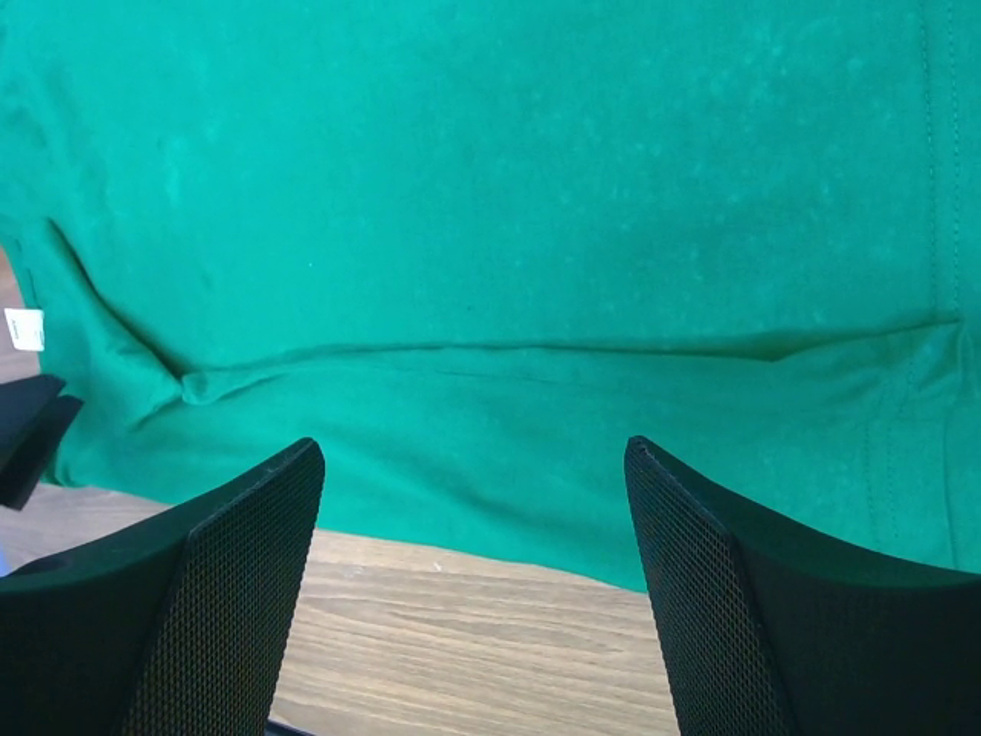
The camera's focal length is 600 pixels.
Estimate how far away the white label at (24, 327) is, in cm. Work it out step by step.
Real size ≈ 3.1 cm
Opposite edges: (24, 310), (24, 350)
Size in pixels = 350 - 310 = 40 px
Distance = focal length · real size / size in pixels = 600 · 3.1 / 40 = 46.5 cm
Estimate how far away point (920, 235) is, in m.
0.175
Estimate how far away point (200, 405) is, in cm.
37.0
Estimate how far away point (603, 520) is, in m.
0.252
